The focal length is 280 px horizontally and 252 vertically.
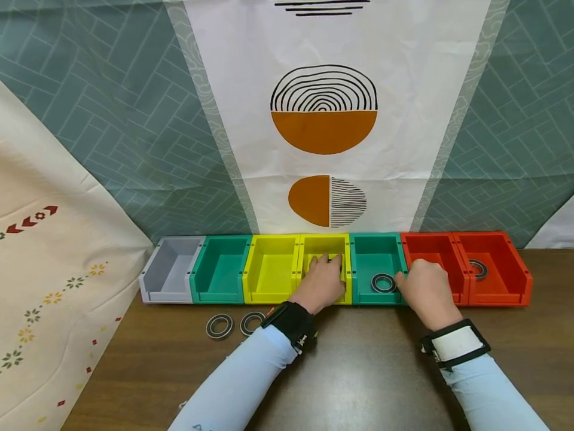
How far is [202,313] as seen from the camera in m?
0.608

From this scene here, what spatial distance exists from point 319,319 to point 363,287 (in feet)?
0.376

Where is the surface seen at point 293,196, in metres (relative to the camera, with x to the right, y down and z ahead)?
(0.013, -0.040, 0.550)

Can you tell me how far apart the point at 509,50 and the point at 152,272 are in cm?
71.8

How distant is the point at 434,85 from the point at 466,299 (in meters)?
0.405

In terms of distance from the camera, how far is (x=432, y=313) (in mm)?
385

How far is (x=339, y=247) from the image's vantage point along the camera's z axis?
2.049 feet

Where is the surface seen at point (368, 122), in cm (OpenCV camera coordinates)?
(11.9, -15.0, 40.3)

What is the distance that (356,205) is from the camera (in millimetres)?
534

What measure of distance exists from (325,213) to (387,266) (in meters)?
0.198

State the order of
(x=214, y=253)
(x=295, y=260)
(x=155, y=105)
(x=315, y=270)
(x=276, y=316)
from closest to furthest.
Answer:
(x=155, y=105)
(x=276, y=316)
(x=315, y=270)
(x=295, y=260)
(x=214, y=253)

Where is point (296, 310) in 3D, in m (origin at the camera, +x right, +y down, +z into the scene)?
(0.016, 0.163, 0.436)

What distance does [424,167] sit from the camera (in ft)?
1.475

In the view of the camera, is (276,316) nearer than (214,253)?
Yes

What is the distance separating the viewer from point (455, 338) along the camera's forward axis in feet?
1.164

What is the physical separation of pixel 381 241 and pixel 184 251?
0.485 m

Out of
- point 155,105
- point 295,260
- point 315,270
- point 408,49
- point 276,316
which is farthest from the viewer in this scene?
point 295,260

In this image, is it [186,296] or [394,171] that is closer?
[394,171]

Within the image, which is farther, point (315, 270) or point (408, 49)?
point (315, 270)

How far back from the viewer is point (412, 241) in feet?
1.902

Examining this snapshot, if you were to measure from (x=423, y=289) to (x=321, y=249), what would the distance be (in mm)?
266

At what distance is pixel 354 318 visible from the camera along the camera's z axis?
0.539 m

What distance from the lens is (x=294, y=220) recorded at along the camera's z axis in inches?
23.41
